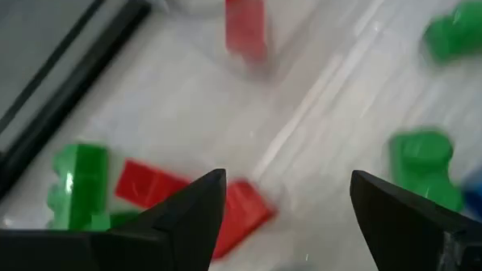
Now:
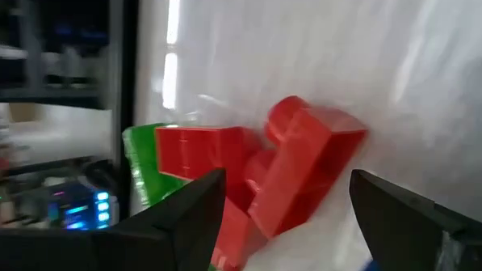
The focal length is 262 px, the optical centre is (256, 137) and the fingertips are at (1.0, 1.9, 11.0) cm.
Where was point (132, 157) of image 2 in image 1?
[69, 169]
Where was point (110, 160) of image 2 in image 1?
[2, 154]
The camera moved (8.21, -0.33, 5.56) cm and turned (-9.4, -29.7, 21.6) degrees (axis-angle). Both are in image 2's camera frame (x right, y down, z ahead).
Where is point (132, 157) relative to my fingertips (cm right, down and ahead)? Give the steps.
Match in image 1: (69, 169)
Lens distortion: small
Corrected for the turn = (69, 169) rotated by (9.4, 29.7, -21.6) degrees = (240, 155)
Disparity in x = 240 - 132 = 108 px
Pixels from centre = 240 - 256 = -16 px
Depth = (focal length · move right - pixels from centre · move ahead) / disparity = (262 · 8.21 - (-16) · 5.56) / 108 = (2151.02 - (-88.96)) / 108 = 2239.98 / 108 = 20.7 cm
Right of the camera = (x - centre x) · depth / focal length = (132 - 256) · 20.7 / 262 = -9.8 cm
Down from the camera = (y - centre y) · depth / focal length = (157 - 137) · 20.7 / 262 = 1.6 cm
Offset = (right, down, depth) - fingertips = (-9.8, 1.6, 20.7) - (1.0, 1.9, 11.0) = (-10.8, -0.3, 9.7) cm
Between the fingers? no
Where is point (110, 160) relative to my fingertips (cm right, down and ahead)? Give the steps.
Match in image 1: (2, 154)
Lens distortion: small
Corrected for the turn = (2, 154) rotated by (9.4, 29.7, -21.6) degrees = (198, 159)
Disparity in x = 198 - 110 = 88 px
Pixels from centre = 198 - 256 = -58 px
Depth = (focal length · move right - pixels from centre · move ahead) / disparity = (262 · 8.21 - (-58) · 5.56) / 88 = (2151.02 - (-322.48)) / 88 = 2473.5 / 88 = 28.1 cm
Right of the camera = (x - centre x) · depth / focal length = (110 - 256) · 28.1 / 262 = -15.7 cm
Down from the camera = (y - centre y) · depth / focal length = (160 - 137) · 28.1 / 262 = 2.5 cm
Offset = (right, down, depth) - fingertips = (-15.7, 2.5, 28.1) - (1.0, 1.9, 11.0) = (-16.7, 0.6, 17.1) cm
Between the fingers? no
